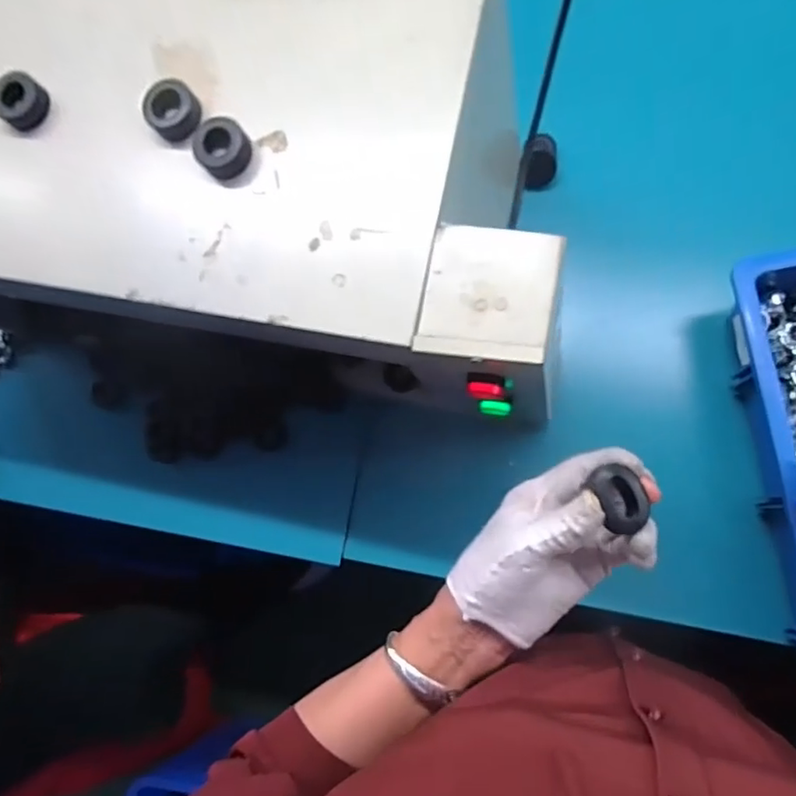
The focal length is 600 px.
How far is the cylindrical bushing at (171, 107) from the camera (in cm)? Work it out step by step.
Opposite edges: (149, 87), (194, 131)
Actual size ≈ 4.4 cm
Size in pixels = √((194 - 149)² + (131 - 87)²) = 63 px
Distance from the camera = focal length · actual size / size in pixels = 600 · 4.4 / 63 = 41.9 cm
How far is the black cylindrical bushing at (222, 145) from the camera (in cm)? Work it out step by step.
Opposite edges: (200, 124), (245, 171)
Actual size ≈ 4.5 cm
Size in pixels = √((245 - 200)² + (171 - 124)²) = 65 px
Distance from the camera = focal length · actual size / size in pixels = 600 · 4.5 / 65 = 41.5 cm
